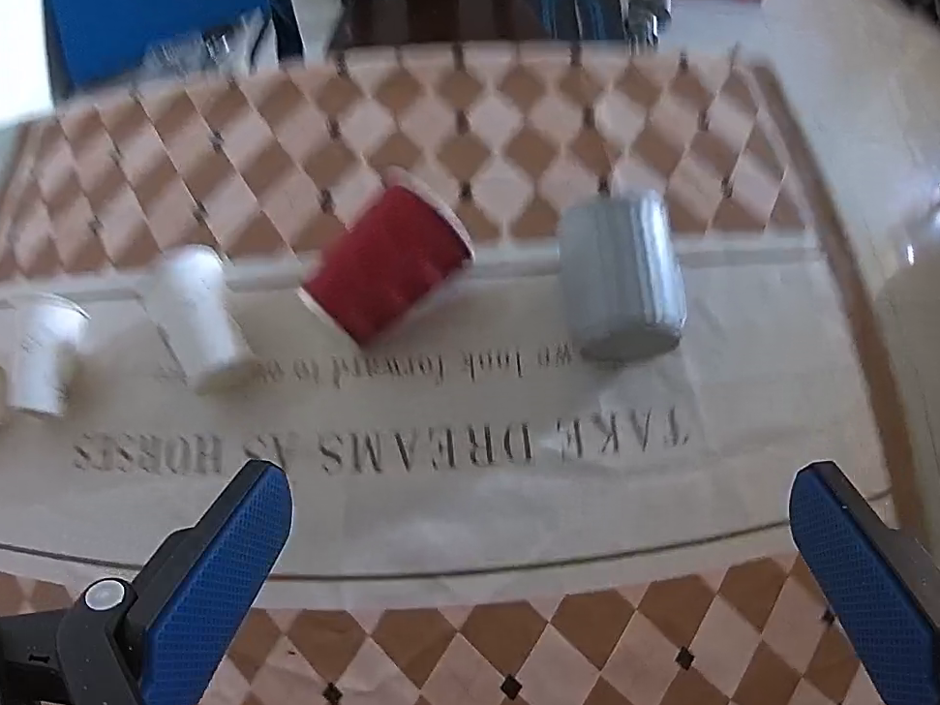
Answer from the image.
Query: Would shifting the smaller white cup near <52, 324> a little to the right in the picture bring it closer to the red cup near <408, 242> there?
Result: yes
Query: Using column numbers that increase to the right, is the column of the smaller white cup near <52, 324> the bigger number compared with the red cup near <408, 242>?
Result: no
